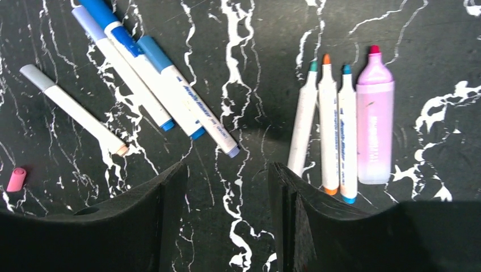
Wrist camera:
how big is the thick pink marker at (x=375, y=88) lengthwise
103 millimetres

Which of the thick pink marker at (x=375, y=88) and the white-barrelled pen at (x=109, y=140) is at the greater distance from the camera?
The white-barrelled pen

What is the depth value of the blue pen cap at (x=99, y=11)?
189 millimetres

